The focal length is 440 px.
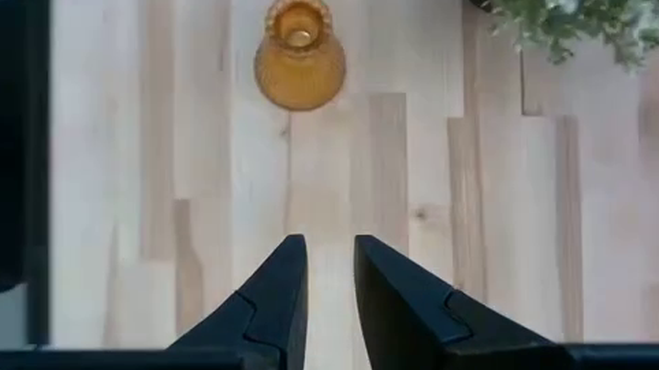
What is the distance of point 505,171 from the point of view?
34.1cm

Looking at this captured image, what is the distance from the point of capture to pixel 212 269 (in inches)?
12.88

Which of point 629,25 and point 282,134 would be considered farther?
point 282,134

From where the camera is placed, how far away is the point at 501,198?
0.341 metres

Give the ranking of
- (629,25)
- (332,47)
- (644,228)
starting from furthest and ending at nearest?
(644,228) → (332,47) → (629,25)

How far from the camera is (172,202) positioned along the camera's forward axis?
32.6 cm

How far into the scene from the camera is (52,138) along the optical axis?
0.321 metres

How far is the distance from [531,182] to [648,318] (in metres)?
0.133

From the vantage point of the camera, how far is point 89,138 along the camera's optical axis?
1.059 feet

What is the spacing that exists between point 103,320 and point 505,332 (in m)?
0.334

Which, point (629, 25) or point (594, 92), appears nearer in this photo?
point (629, 25)

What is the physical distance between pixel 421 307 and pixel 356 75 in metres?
0.285

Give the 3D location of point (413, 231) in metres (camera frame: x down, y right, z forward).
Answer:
(0.035, 0.062, 0.336)

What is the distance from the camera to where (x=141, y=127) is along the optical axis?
326 millimetres

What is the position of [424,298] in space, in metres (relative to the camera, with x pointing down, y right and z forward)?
(0.018, 0.015, 0.073)

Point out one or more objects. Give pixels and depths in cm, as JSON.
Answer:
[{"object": "amber holder", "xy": [300, 55], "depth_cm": 27.3}]

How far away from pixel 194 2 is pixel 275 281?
0.313 metres

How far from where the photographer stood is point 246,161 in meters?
0.330
